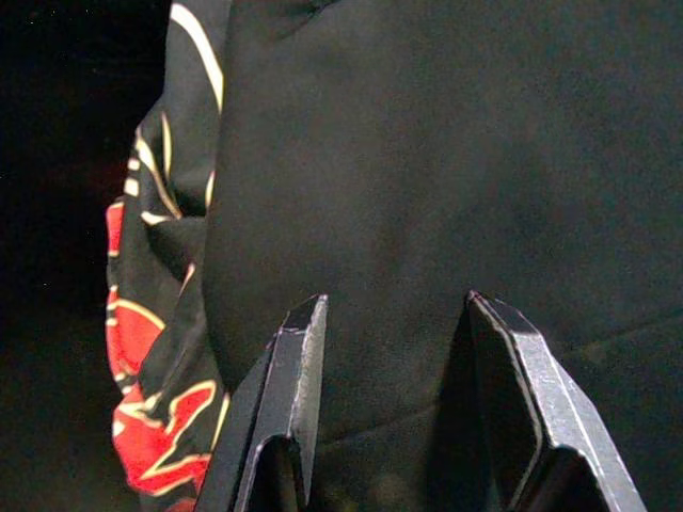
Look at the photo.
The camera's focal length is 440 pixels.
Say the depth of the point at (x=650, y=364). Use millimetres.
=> It's roughly 102 mm from the lens.
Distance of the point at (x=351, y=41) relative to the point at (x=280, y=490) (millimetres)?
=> Around 112 mm, point to point.
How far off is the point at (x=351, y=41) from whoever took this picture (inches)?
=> About 4.8 in from the camera.
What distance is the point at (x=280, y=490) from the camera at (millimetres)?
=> 72 mm, roughly.
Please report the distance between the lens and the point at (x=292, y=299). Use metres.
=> That's 0.121 m.
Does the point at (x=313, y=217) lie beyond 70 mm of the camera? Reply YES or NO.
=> YES
